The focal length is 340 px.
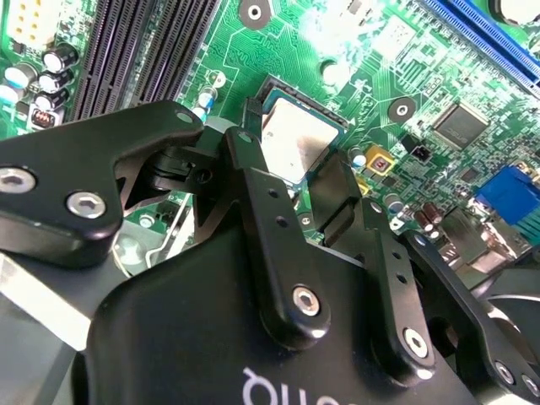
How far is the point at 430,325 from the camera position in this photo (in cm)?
11.1

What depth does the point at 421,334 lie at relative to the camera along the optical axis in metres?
0.077

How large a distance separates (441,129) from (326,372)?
12.8 cm

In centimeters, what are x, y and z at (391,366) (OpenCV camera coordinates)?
(2.6, 3.5, 7.0)

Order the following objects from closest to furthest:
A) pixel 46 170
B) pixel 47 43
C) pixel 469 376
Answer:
1. pixel 46 170
2. pixel 469 376
3. pixel 47 43

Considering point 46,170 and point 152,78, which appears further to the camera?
point 152,78

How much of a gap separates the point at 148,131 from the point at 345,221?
7.7cm

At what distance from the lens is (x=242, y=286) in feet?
0.232

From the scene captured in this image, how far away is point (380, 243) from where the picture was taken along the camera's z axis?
101 millimetres

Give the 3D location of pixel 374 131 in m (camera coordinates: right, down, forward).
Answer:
(0.049, -0.032, 0.154)

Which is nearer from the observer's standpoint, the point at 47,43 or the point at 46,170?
the point at 46,170

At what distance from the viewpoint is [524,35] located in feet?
0.424

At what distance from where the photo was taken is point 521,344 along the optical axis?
0.127 metres

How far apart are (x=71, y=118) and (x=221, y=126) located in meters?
0.066

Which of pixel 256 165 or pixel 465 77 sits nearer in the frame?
pixel 256 165

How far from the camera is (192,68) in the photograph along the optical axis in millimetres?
136

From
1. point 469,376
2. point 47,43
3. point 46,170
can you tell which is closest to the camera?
point 46,170

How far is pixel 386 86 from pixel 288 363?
0.398 ft

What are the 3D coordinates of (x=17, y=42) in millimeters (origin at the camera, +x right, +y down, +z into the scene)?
(-96, -61, 127)

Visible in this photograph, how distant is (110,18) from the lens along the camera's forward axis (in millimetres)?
119

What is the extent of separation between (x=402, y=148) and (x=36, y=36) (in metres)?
0.156

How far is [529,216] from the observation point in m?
0.149

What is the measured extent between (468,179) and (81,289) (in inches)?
6.95
